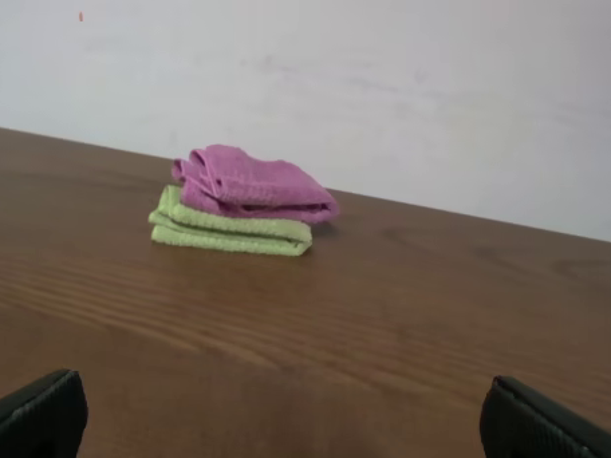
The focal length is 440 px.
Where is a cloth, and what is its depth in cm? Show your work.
Location: (192, 228)
Opposite edges: (155, 210), (301, 253)
Size in the image = √((301 − 155)² + (253 − 210)²) = 152 px
Actual size ≈ 15.5 cm
Distance from the camera = focal length × actual size / size in the image = 440 × 15.5 / 152 = 44.9 cm
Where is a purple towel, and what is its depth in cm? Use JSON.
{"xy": [237, 186], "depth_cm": 42.0}
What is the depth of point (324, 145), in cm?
62.8
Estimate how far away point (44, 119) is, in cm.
69.0
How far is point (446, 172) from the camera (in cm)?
61.4
